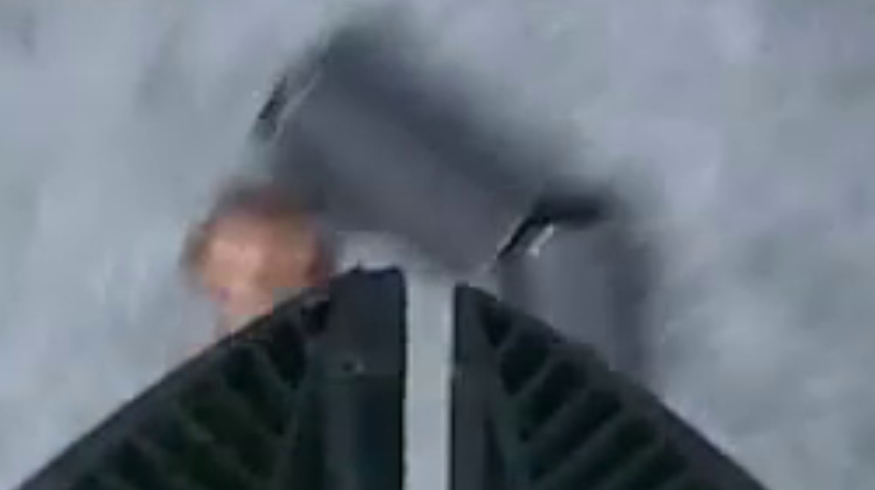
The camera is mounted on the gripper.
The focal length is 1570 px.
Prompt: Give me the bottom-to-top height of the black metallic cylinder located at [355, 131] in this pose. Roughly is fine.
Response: 17 mm

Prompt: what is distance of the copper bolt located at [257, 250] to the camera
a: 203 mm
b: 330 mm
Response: a: 203 mm

